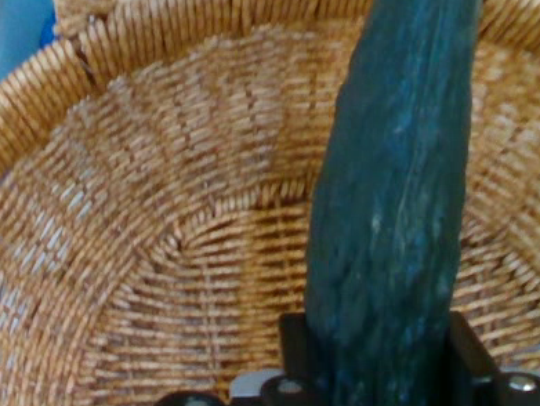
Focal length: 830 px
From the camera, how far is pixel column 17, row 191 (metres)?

Pixel column 17, row 191 sits about 0.255 m away.

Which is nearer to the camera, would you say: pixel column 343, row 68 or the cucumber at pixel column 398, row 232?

The cucumber at pixel column 398, row 232 is in front.

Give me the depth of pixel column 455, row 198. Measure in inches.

That's 6.4 in.

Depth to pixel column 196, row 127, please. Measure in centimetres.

28.0 cm or so.

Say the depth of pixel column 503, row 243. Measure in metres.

It's about 0.278 m away.

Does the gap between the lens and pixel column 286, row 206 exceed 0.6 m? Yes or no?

No.

